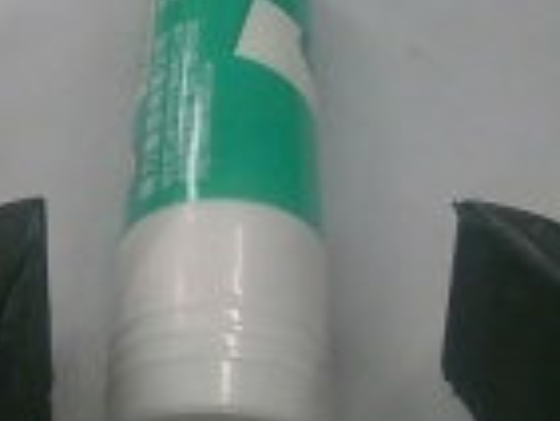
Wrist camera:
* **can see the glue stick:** True.
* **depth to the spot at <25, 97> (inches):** 5.4
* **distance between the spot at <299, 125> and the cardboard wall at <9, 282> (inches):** No cardboard wall in this image.
